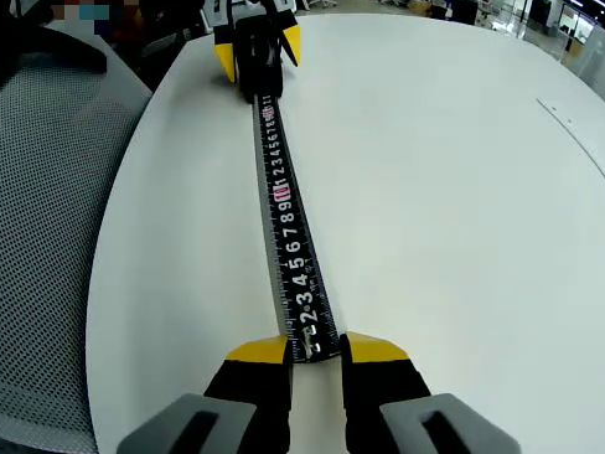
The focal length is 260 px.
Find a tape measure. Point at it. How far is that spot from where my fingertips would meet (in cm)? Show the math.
Where the fingertips would meet: at (317, 333), depth: about 12.5 cm
Tape measure: at (298, 287), depth: about 12.9 cm
Ahead = object depth - fingertip depth = 12.9 - 12.5 = 0.4 cm
Right of the fingertips: about -1.0 cm
Down from the fingertips: about -2.5 cm
Distance = sqrt(ahead^2 + right^2 + down^2) = sqrt(0.4^2 + (-1.0)^2 + (-2.5)^2) = 2.7 cm
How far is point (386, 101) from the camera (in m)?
0.249
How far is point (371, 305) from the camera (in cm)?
13.5
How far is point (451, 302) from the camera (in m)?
0.131
